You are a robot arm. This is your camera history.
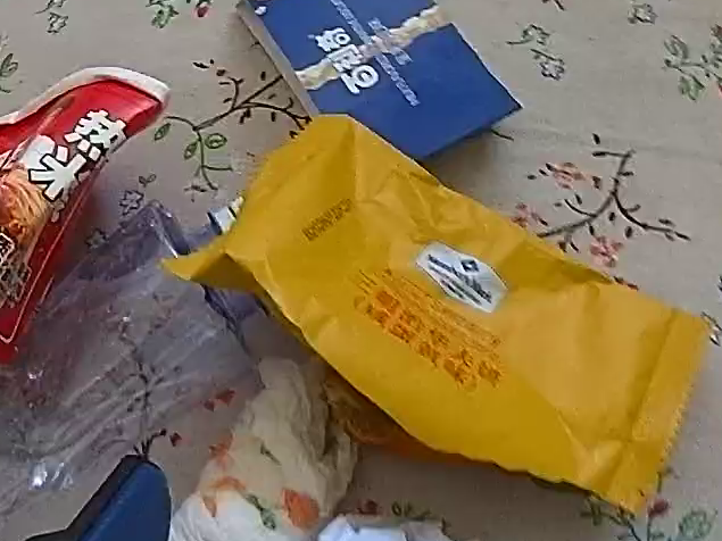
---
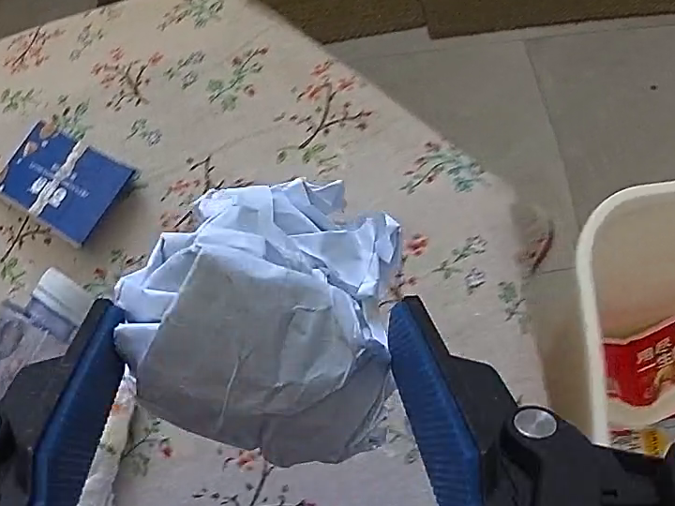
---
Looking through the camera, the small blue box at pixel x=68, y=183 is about 0.336 metres away.
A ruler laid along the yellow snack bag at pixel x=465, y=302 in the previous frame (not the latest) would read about 0.125 metres.
